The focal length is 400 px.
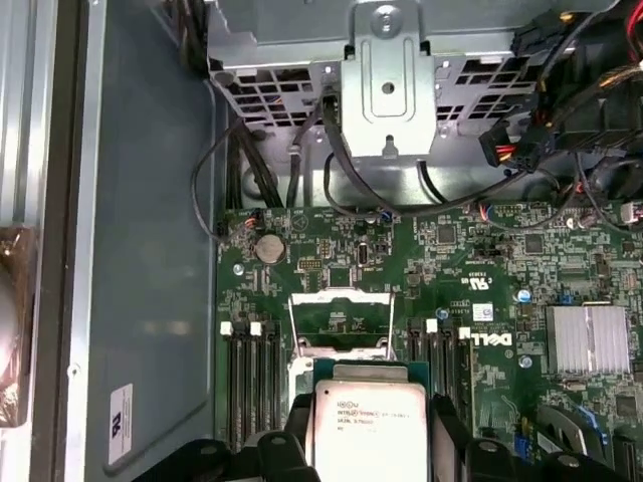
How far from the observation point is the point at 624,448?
0.822ft

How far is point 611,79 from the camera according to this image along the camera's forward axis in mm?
188

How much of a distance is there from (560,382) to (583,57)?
196 mm

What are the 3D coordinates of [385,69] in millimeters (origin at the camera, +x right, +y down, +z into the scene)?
(34, -92, 204)

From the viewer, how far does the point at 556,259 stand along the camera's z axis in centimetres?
26.6

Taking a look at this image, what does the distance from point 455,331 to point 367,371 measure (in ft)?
0.413

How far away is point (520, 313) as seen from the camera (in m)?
0.265

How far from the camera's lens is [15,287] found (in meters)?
0.313

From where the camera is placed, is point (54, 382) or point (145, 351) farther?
point (145, 351)

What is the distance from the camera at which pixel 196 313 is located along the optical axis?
25.8 cm

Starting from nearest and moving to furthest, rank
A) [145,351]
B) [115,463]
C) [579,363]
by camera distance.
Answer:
[115,463] < [145,351] < [579,363]

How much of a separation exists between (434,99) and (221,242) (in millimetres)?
163

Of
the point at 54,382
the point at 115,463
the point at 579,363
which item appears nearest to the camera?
the point at 54,382

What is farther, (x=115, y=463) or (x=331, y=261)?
(x=331, y=261)

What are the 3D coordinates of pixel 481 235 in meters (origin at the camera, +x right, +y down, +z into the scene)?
(0.111, -0.009, 0.272)

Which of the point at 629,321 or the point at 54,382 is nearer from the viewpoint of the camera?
the point at 54,382

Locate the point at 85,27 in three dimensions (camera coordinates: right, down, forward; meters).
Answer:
(-0.088, -0.083, 0.148)

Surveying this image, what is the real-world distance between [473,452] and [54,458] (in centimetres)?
13.4

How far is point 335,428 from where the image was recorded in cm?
14.8

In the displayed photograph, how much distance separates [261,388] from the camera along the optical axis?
0.899 ft

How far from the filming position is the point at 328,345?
0.274 meters

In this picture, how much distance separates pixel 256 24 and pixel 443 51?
99 mm

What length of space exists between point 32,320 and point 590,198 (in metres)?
0.423
